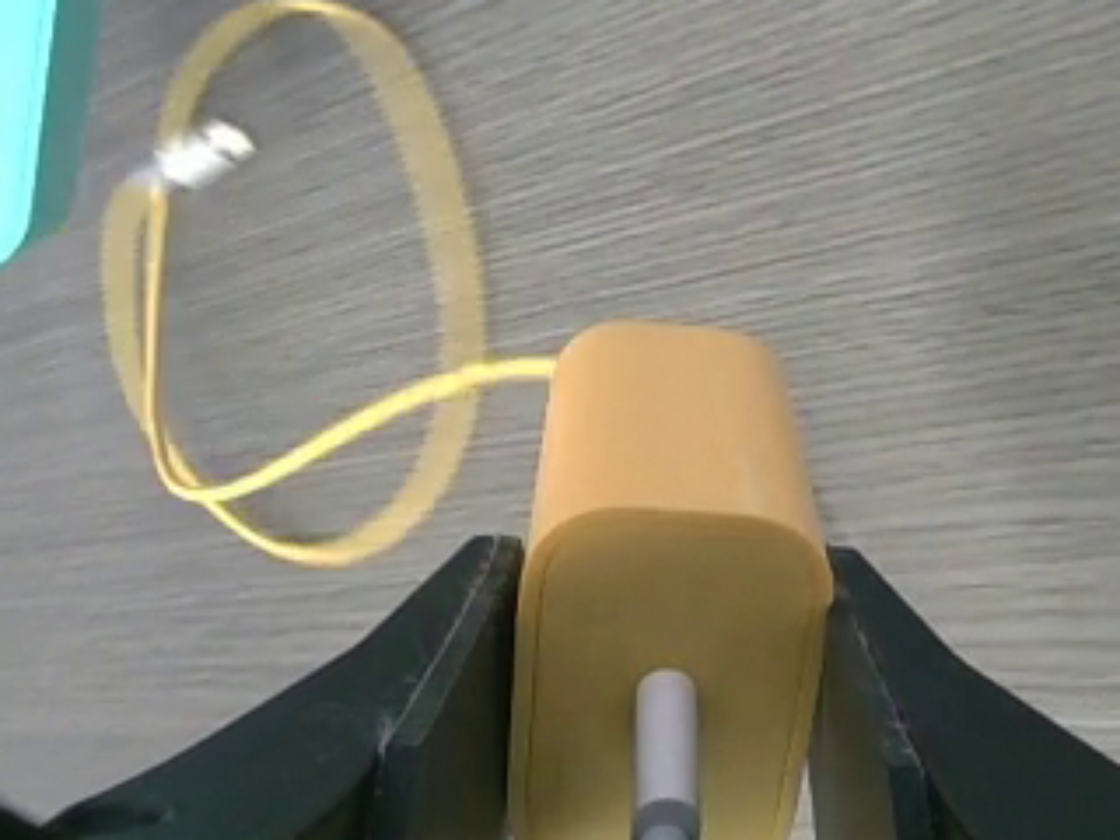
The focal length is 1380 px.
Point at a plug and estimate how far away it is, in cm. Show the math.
Location: (673, 516)
Edges: (521, 586), (824, 624)
Size in pixels = √((824 − 521)² + (624 − 586)²) = 305 px
Real size ≈ 2.6 cm
Depth = focal length × real size / size in pixels = 1380 × 2.6 / 305 = 11.8 cm
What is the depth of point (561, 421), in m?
0.13
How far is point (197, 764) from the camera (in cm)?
8.1
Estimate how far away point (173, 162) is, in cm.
35.4
